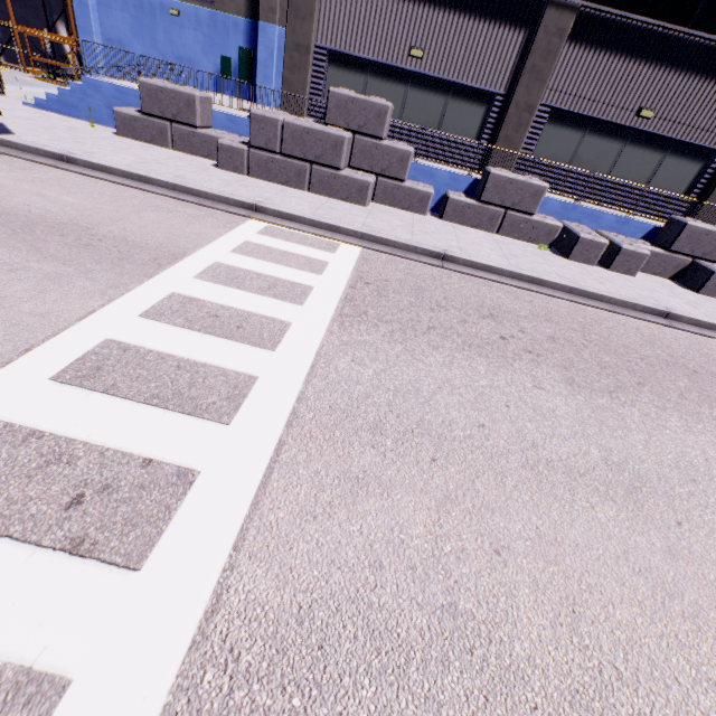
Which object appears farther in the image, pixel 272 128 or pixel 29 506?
pixel 272 128

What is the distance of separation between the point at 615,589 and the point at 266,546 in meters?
2.98

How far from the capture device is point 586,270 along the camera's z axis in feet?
36.0

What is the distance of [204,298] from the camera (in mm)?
5477

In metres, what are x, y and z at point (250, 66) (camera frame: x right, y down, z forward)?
(-5.88, -15.87, 19.50)

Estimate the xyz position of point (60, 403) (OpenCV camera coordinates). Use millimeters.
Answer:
(-2821, 430, 3400)

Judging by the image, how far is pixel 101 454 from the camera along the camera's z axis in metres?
3.07

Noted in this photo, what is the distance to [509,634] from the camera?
2.61 m

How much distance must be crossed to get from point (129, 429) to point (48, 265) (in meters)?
3.72

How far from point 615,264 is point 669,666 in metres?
11.8

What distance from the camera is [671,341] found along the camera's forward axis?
8.27 m

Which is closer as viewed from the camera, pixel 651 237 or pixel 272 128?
pixel 272 128

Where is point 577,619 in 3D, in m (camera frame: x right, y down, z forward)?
(1.72, 2.05, 2.80)

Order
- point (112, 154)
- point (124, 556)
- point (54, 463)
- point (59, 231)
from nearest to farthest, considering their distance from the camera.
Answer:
1. point (124, 556)
2. point (54, 463)
3. point (59, 231)
4. point (112, 154)

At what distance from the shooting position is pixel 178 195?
9.06m

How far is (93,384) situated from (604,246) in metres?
13.4

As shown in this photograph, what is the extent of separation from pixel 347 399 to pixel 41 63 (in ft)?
118

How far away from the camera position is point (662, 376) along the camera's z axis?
21.9 ft

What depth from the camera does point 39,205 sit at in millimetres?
6953

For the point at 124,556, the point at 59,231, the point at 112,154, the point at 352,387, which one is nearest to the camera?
the point at 124,556

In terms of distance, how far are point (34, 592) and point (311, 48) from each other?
15693 mm

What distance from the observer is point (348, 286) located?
6926mm

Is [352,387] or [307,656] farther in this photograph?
[352,387]
